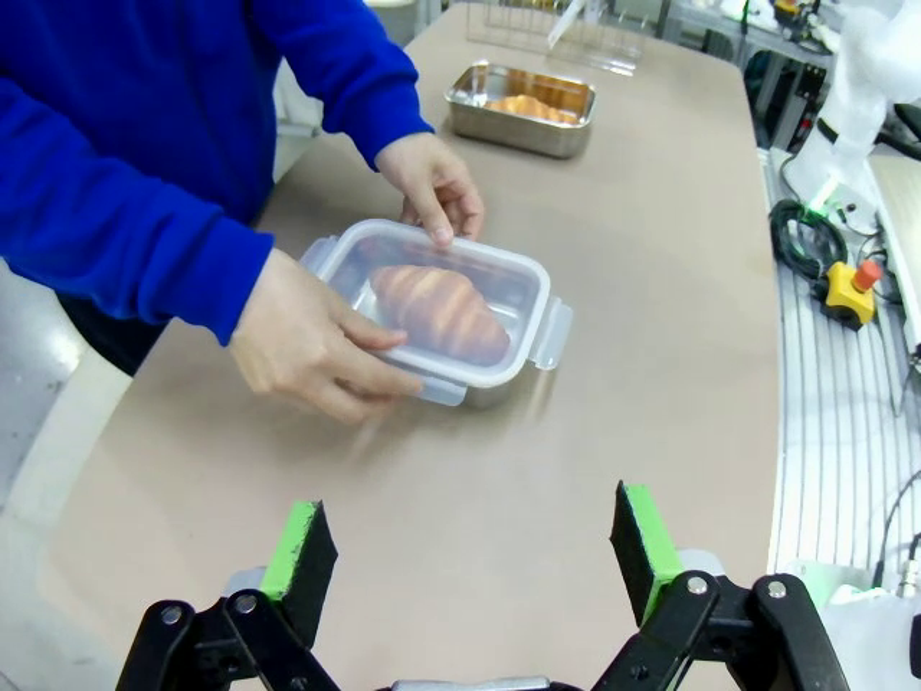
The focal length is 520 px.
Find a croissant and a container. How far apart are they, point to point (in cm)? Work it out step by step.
Croissant: at (433, 303), depth ~ 43.5 cm
Container: at (487, 82), depth ~ 65.5 cm
Difference across the image ~ 33.6 cm
Depth difference = 65.5 - 43.5 = 22.0 cm
Distance = sqrt(difference across the image**2 + depth difference**2) = sqrt(33.6**2 + 22.0**2) = 40.2 cm
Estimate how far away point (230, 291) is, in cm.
32.4
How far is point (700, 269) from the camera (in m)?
0.526
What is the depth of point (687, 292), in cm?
50.9
